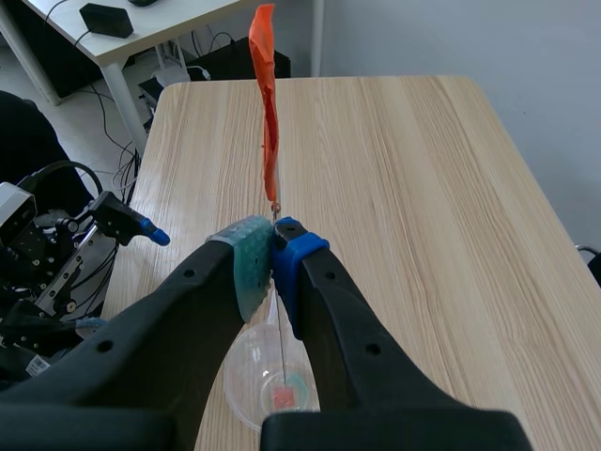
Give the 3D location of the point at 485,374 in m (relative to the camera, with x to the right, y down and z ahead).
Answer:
(0.190, 0.161, 0.388)

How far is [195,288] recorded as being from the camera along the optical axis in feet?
0.275

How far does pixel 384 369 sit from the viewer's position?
0.203 feet

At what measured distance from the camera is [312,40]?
1.427 meters

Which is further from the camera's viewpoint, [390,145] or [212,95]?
[212,95]

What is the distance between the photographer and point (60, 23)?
817 millimetres

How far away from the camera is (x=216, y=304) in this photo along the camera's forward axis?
0.093 meters

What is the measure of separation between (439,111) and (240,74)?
29.58 inches

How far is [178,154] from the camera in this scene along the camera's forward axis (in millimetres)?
577

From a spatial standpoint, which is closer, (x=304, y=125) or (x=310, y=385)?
(x=310, y=385)

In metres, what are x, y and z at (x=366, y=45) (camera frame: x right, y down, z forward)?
(0.207, -0.612, 1.257)

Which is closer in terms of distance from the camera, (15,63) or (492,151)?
(492,151)

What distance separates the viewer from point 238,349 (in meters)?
0.401

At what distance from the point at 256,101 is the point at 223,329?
61.3 cm

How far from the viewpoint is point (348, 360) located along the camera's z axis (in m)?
0.064

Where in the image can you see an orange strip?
(268, 103)

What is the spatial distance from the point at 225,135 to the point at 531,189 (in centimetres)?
48.3

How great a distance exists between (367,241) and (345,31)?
3.621 ft
